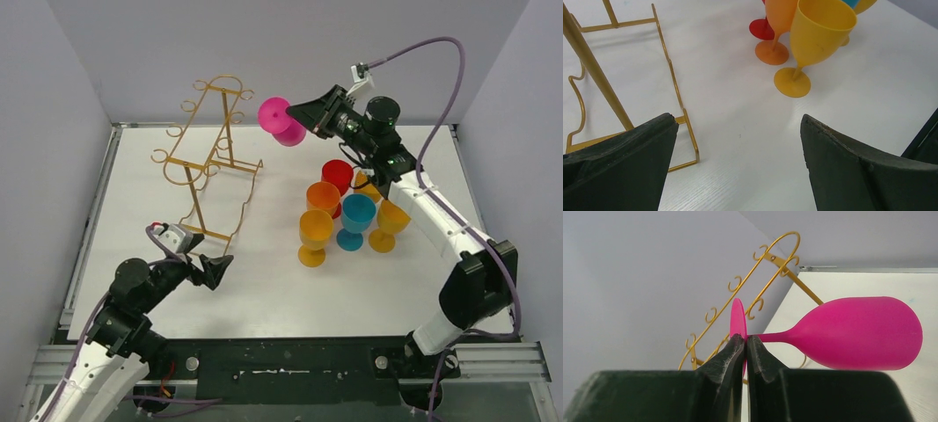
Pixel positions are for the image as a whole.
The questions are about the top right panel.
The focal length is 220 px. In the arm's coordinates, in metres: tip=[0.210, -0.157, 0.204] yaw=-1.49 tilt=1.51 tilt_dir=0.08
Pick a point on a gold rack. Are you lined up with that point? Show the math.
Gold rack: pixel (581, 44)
Spot straight below the gripper: (725, 185)
Offset right in the image ≈ -0.119 m
Offset up in the image ≈ 0.047 m
Image right, in the arm's axes = (cos(yaw), sin(yaw)) = (cos(-1.49), sin(-1.49)) = (0.081, -0.997)
Image up, in the arm's axes = (-sin(yaw), cos(yaw)) = (0.997, 0.081)
Move = offset right × image right + offset up × image up = -0.119 × (0.081, -0.997) + 0.047 × (0.997, 0.081) = (0.037, 0.122) m
Goal = tip + move = (0.210, -0.157) + (0.037, 0.122) = (0.247, -0.035) m
Length of the move = √(0.037² + 0.122²) = 0.127 m
Lined up (within 0.02 m)? 0.127 ≥ 0.02, so no
